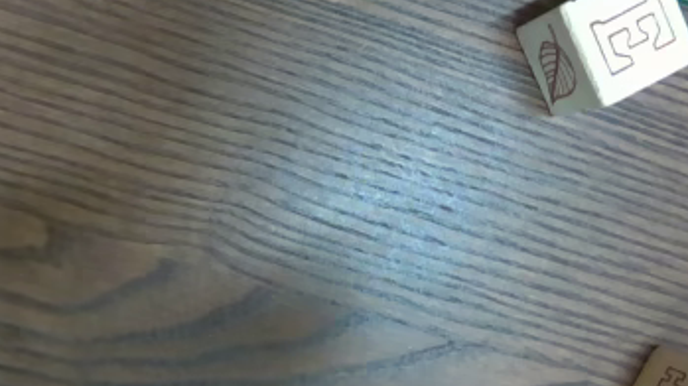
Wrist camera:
Question: In this picture, how far from the camera is point (687, 75)?
Answer: Roughly 22.3 centimetres from the viewpoint.

Question: depth of point (655, 197)
Answer: Maybe 22.1 centimetres.

Question: For this image, determine the depth of point (10, 97).
Answer: Its depth is about 18.5 centimetres.

Question: In this image, is point (62, 136) over 50 centimetres away from the camera? Reply YES or NO.
Answer: NO.

Question: what is distance of point (247, 172) to the camera
Answer: The camera is 19.8 centimetres from point (247, 172).

Question: what depth is point (150, 195) at
Answer: The depth is 19.2 centimetres.

Question: Could you work out the distance between point (655, 197) and point (150, 195)?
Answer: 16.3 centimetres or so.

Question: Tell me if point (442, 146) is beyond 50 centimetres from the camera. Reply YES or NO.
Answer: NO.

